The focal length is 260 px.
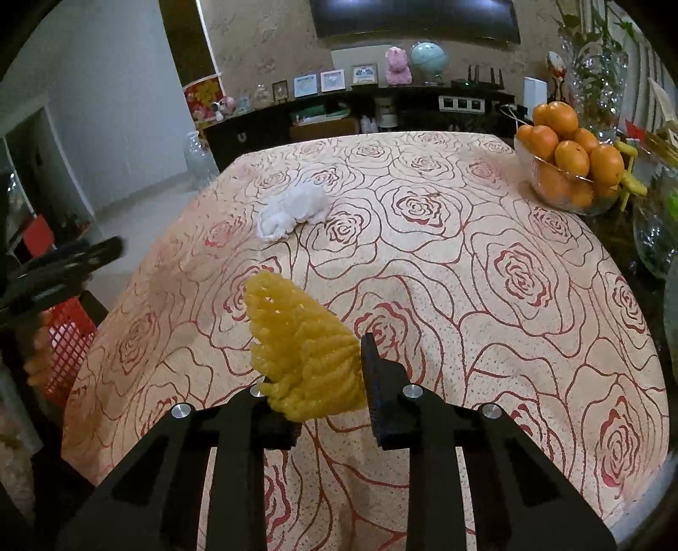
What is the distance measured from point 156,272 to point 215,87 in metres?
1.810

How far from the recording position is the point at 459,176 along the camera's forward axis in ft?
1.100

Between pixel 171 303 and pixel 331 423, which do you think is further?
pixel 171 303

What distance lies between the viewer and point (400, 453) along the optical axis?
0.410 feet

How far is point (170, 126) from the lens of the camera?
1583 millimetres

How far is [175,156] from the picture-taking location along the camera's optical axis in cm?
180.4

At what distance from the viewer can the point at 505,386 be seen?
0.136 m

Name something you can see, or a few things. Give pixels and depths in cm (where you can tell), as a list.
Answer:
- table (487, 276): 20.2 cm
- white tissue wad (293, 208): 26.9 cm
- yellow foam net (297, 343)

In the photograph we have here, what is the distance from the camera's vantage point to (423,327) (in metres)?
0.182

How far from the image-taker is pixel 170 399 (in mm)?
169

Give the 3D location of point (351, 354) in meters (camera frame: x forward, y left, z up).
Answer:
(0.099, -0.005, -0.029)

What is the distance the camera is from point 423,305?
0.644ft

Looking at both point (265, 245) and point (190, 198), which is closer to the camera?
point (265, 245)

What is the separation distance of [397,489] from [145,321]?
0.291m

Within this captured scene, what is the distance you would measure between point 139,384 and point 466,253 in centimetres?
33.7

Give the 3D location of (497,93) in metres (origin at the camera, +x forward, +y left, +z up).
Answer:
(0.838, -0.777, 0.903)

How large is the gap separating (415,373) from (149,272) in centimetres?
35.9

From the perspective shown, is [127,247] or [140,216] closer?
[127,247]
